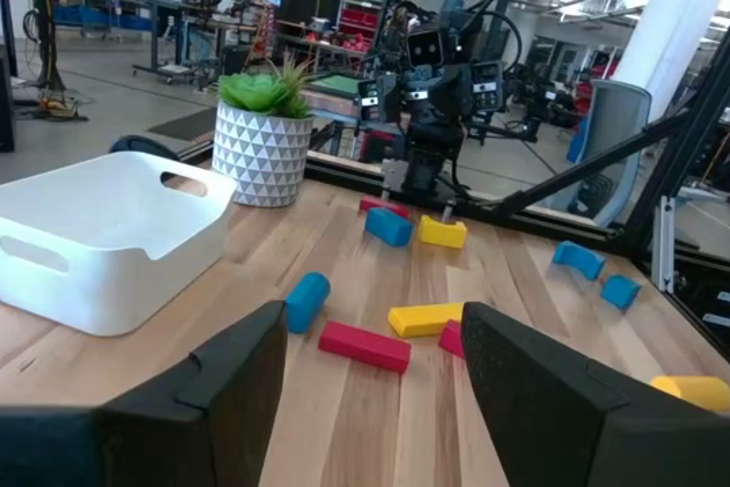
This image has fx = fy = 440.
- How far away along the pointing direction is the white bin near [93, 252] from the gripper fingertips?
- 0.176m
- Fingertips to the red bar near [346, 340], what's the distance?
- 0.264m
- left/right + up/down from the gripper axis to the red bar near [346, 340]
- left: 0.007m and down: 0.143m
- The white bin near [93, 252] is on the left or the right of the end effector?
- left
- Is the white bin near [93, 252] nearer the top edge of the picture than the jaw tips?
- yes
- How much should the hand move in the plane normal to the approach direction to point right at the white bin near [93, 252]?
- left: 0.178m and down: 0.047m
